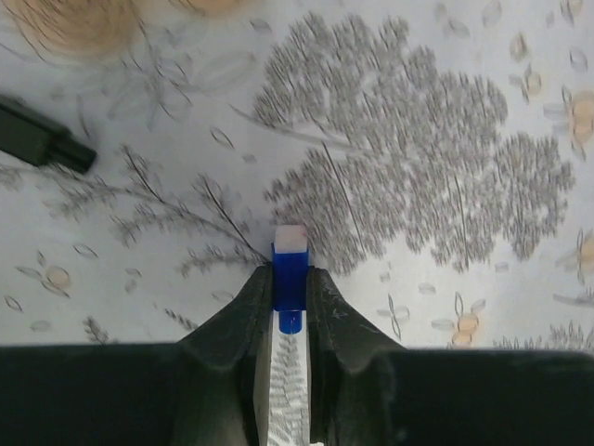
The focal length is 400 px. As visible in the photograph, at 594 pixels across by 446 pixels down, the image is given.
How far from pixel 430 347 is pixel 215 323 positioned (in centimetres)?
12.0

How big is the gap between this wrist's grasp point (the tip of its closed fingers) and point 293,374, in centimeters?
4.7

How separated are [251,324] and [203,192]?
0.209 ft

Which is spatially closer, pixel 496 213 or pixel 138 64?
pixel 138 64

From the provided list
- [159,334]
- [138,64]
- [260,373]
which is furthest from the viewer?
[159,334]

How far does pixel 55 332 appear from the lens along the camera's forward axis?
0.483 ft

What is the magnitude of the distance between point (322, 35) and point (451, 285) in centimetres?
10.8

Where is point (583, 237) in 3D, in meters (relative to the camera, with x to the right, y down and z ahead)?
(0.120, 0.006, 0.164)

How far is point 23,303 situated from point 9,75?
7.7 cm

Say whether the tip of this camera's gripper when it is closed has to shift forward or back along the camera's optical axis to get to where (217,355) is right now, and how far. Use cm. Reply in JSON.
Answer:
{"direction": "back", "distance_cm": 7.8}

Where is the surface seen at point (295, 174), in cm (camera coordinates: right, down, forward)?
(0.0, -1.7, 14.1)

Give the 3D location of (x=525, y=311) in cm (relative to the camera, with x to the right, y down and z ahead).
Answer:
(10.0, 3.9, 17.2)

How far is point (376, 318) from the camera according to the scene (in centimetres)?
16.3

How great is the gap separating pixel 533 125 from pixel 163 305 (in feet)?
0.503

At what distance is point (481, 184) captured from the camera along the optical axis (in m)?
0.151

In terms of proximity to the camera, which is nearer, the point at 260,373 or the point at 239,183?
the point at 260,373

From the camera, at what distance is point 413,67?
0.135 metres

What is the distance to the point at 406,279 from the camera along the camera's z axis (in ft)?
0.523

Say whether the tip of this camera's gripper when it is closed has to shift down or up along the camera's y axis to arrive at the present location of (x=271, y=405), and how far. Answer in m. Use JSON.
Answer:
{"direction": "down", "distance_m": 0.058}

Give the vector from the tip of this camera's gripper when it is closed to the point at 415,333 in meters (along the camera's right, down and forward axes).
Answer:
(0.051, 0.026, 0.019)

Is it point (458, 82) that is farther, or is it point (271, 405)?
point (271, 405)

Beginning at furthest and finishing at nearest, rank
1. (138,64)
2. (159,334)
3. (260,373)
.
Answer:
(159,334), (138,64), (260,373)

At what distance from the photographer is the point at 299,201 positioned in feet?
0.473

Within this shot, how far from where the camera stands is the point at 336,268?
0.154 m

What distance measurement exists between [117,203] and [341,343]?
3.79 inches

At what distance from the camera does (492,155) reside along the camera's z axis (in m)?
0.148

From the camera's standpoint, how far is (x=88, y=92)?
0.125m
